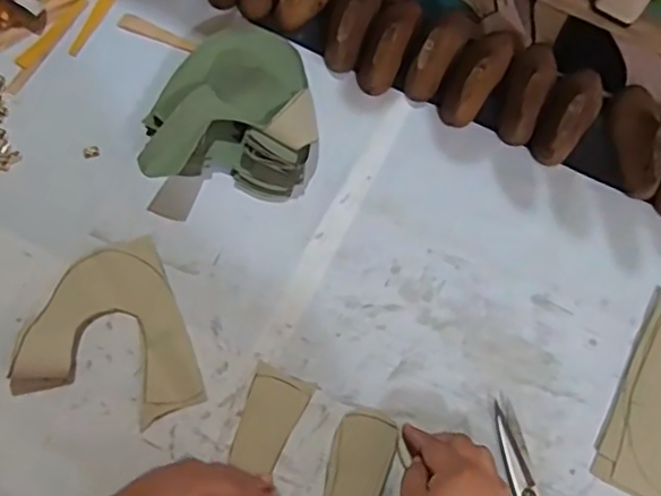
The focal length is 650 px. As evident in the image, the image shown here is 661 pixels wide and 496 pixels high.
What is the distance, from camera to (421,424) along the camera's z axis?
1.984 feet

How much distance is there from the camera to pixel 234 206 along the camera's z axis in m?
0.687

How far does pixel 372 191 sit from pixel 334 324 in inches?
6.03

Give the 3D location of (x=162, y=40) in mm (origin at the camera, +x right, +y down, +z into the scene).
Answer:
(-200, -244, 760)

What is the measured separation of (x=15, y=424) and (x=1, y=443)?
0.019m

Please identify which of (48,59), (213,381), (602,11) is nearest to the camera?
(213,381)

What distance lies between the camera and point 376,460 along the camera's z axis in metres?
0.588

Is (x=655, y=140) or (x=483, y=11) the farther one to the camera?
(x=483, y=11)

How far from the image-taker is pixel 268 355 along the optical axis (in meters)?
0.625

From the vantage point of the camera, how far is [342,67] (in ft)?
2.440

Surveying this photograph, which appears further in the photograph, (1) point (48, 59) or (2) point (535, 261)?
(1) point (48, 59)

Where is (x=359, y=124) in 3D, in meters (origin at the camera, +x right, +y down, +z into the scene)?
(0.031, -0.139, 0.728)

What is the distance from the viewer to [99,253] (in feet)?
2.161

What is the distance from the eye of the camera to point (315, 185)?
2.286 feet

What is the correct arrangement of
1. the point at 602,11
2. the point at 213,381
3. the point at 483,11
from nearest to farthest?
1. the point at 213,381
2. the point at 602,11
3. the point at 483,11

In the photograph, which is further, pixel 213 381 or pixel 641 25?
pixel 641 25

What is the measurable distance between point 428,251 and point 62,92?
1.481ft

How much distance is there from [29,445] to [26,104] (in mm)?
385

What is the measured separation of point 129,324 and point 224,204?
0.523ft

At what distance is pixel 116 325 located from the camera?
0.626m

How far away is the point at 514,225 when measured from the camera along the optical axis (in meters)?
0.694

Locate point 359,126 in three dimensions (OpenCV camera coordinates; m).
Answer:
(0.031, -0.136, 0.728)

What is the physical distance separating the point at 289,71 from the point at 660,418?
511mm
